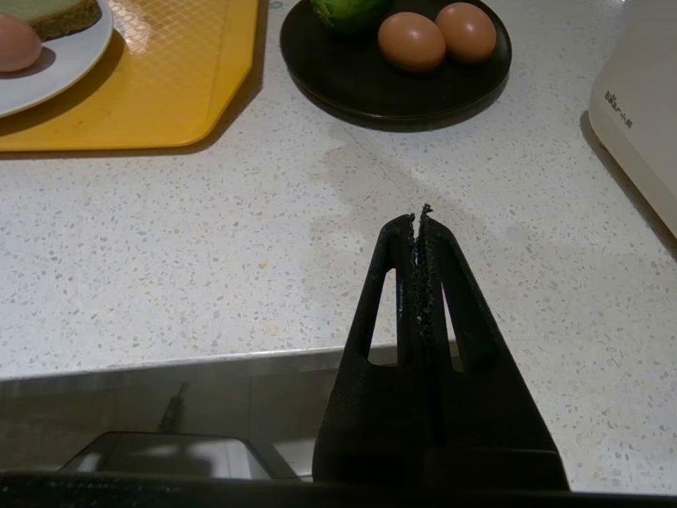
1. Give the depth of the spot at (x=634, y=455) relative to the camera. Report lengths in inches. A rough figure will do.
Roughly 10 inches.
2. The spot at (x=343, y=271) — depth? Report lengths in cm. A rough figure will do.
Looks like 31 centimeters.
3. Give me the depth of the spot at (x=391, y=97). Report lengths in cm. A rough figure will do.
Somewhere near 38 centimeters.
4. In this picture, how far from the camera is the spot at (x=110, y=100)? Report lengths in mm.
The camera is 392 millimeters from the spot at (x=110, y=100).
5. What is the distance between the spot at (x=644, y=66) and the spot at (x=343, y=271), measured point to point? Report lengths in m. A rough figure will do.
I'd say 0.24 meters.
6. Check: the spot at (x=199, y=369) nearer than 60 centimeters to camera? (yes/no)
Yes
